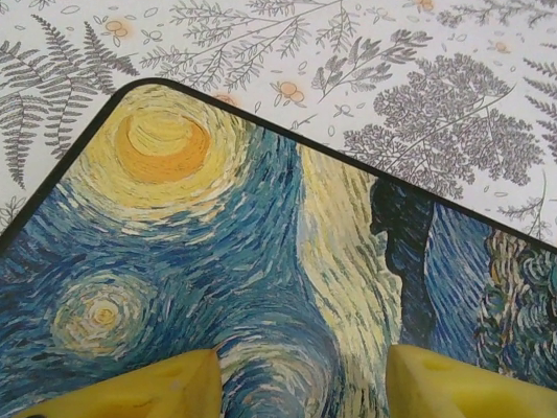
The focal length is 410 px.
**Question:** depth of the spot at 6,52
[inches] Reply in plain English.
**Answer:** Relative to the camera, the spot at 6,52 sits at a depth of 8.9 in.

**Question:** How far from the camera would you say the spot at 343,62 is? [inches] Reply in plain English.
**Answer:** In this image, the depth of the spot at 343,62 is roughly 10.4 in.

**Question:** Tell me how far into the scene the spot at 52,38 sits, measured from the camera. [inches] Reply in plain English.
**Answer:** Looking through the camera, the spot at 52,38 is about 9.3 in away.

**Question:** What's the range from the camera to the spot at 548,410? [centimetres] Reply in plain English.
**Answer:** The spot at 548,410 has a depth from the camera of 6.1 cm.

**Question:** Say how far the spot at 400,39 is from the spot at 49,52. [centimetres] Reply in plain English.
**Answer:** The 3D distance between the spot at 400,39 and the spot at 49,52 comes to 22.2 cm.

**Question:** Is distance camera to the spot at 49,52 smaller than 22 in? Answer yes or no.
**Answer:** Yes.

